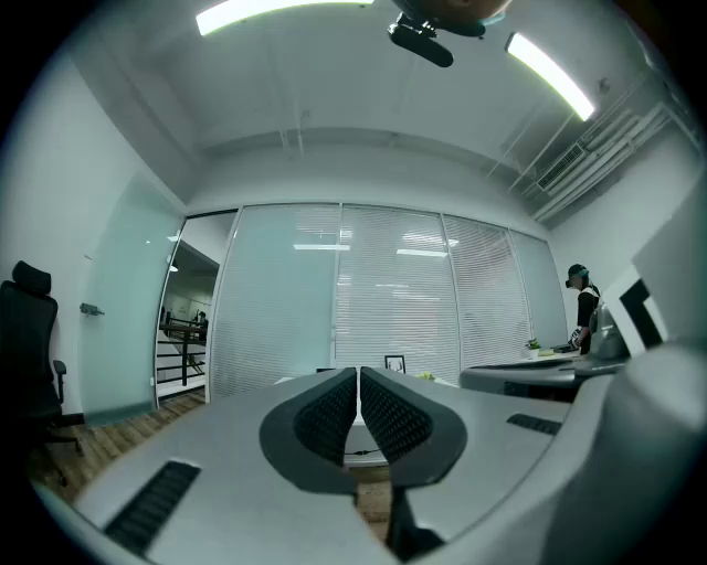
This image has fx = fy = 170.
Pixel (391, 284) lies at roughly 1.42 m from the camera.
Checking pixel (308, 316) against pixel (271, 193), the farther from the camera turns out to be pixel (271, 193).
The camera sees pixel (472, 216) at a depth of 1.69 m.
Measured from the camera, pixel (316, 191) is 1.67 m away.
